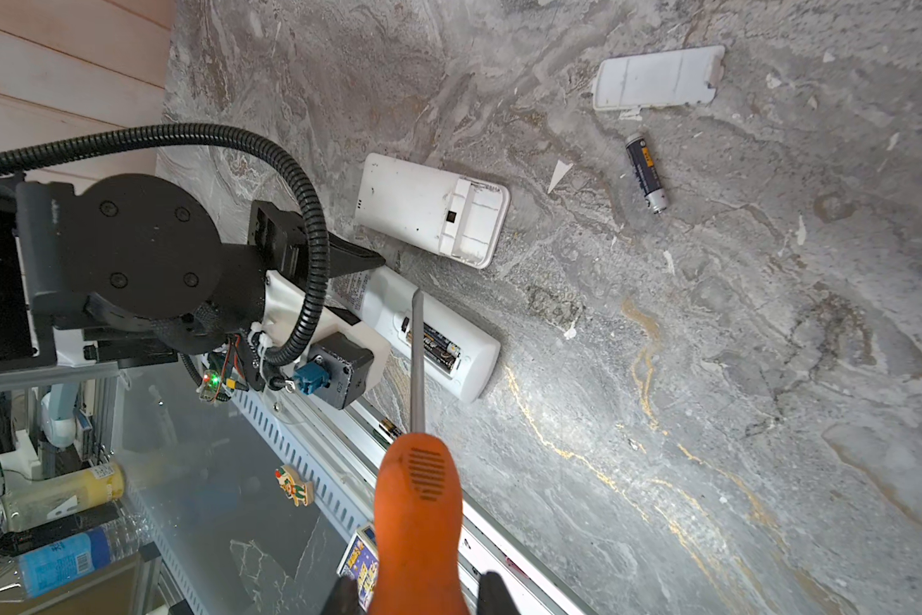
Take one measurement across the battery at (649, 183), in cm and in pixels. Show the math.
True span ≈ 4.2 cm
Edges: (632, 137), (660, 211)
Apparent span = √((660 - 632)² + (211 - 137)²) = 79 px
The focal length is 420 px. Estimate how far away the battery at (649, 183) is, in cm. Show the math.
Distance from the camera = focal length × true span / apparent span = 420 × 4.2 / 79 = 22.3 cm
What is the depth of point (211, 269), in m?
0.195
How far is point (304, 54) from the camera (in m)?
0.394
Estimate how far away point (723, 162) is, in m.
0.218
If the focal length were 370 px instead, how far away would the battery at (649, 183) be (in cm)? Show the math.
Distance from the camera = focal length × true span / apparent span = 370 × 4.2 / 79 = 19.7 cm
